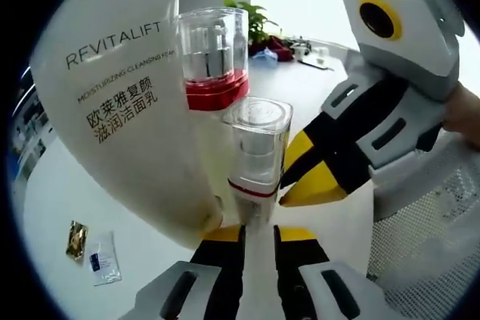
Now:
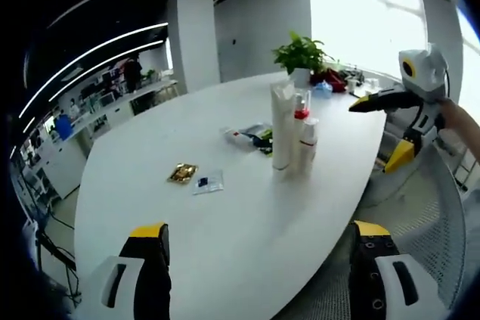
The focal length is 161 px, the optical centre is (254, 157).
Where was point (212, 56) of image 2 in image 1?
hidden
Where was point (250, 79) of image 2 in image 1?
hidden
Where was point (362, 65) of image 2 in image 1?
[308, 36]
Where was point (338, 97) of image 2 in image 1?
[285, 67]
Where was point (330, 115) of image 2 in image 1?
[281, 89]
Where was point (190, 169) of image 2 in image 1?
[81, 234]
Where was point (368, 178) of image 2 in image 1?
[372, 197]
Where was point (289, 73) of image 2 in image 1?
hidden
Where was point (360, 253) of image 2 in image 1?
on the gripper
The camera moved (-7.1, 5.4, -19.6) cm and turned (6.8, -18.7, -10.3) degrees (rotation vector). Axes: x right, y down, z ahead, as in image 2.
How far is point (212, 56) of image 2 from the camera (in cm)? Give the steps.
Same point in image 1: hidden, so can't triangulate
Depth by eye ~ 242.0 cm
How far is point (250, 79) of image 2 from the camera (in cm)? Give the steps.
Same point in image 1: hidden, so can't triangulate
Depth by eye ~ 122.0 cm
